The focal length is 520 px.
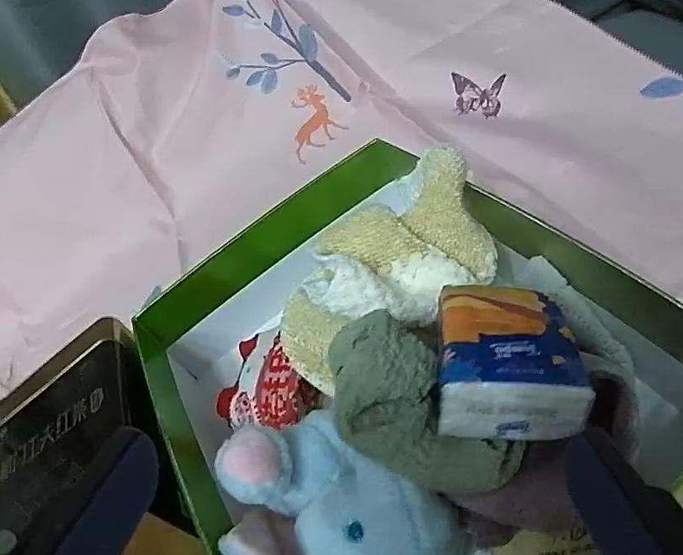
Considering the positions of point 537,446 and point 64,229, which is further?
point 64,229

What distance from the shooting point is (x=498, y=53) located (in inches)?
17.10

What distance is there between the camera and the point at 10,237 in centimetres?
52.2

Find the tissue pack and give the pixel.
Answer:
(510, 363)

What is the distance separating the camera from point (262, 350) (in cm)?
28.5

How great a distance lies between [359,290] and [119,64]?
1.534 ft

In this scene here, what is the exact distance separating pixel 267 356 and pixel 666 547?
0.773 ft

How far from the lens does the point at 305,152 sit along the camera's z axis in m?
0.483

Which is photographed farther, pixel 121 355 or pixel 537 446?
pixel 121 355

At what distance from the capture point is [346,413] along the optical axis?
172 millimetres

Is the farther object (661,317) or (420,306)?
(420,306)

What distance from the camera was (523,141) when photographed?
1.262 feet

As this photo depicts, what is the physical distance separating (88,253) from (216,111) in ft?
0.695

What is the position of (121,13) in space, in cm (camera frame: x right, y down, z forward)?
(-42.0, -49.9, 81.9)

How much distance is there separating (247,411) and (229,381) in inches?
2.84

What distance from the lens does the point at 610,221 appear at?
30.2 cm

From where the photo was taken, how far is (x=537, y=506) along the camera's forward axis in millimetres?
152

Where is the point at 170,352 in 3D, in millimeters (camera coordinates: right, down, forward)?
(-114, 49, 327)
